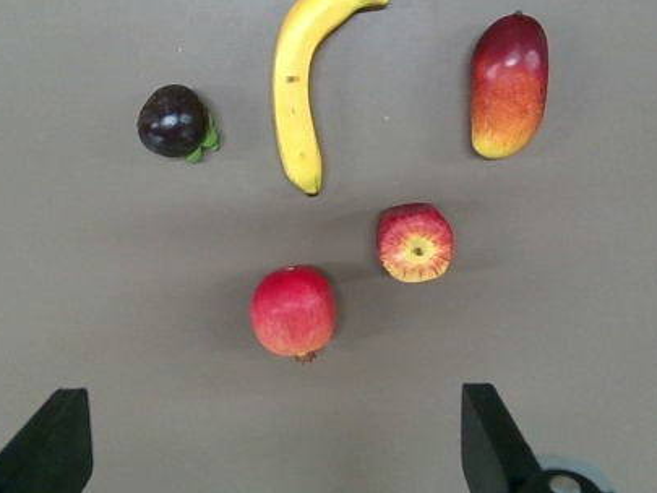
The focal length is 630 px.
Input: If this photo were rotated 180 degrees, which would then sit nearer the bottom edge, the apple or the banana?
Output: the banana
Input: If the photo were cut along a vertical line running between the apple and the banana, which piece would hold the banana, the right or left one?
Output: left
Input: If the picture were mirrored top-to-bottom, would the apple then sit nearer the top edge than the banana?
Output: yes
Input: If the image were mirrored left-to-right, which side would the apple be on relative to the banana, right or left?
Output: left
